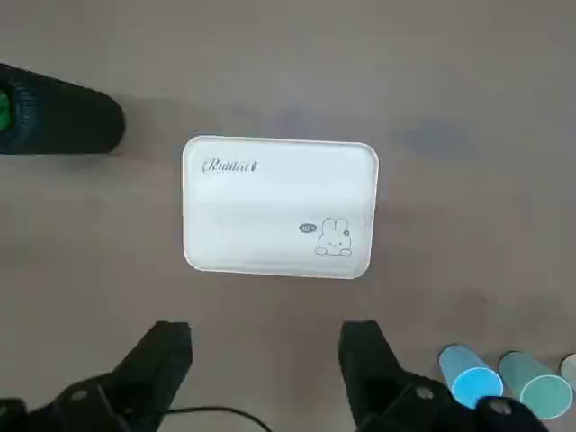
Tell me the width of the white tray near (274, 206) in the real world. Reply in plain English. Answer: Edge to edge, the white tray near (274, 206) spans 8.6 in.
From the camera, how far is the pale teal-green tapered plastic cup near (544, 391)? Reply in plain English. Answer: The distance from the camera to the pale teal-green tapered plastic cup near (544, 391) is 21.0 in.
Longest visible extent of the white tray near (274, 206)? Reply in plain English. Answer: The estimated length of the white tray near (274, 206) is 12.1 in.
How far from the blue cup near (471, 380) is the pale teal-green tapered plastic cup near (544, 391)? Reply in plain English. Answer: From the pale teal-green tapered plastic cup near (544, 391) to the blue cup near (471, 380) it is 4.6 in.
